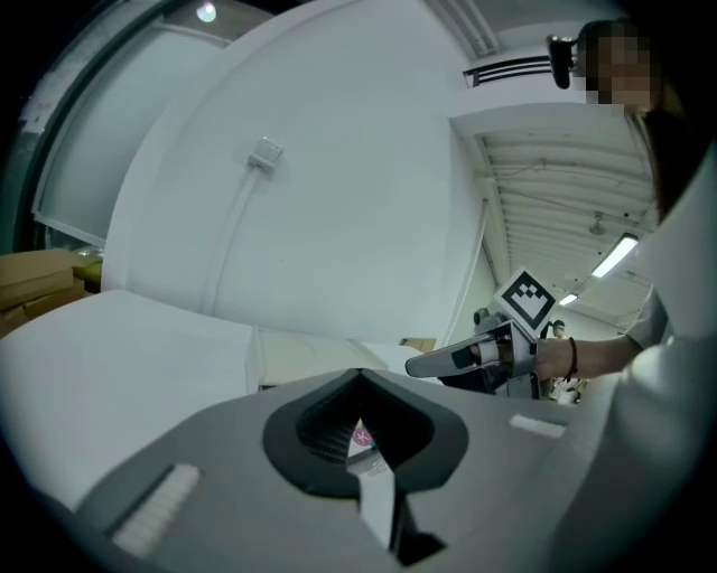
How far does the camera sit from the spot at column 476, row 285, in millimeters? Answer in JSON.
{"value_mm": 2616}
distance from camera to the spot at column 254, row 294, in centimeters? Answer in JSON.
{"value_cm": 50.8}
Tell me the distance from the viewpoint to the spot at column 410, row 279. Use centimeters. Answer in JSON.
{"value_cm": 99.8}
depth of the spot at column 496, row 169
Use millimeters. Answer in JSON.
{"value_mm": 1385}
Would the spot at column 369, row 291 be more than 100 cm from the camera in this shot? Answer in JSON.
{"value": false}
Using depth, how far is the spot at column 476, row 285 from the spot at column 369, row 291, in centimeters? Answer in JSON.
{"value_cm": 271.3}
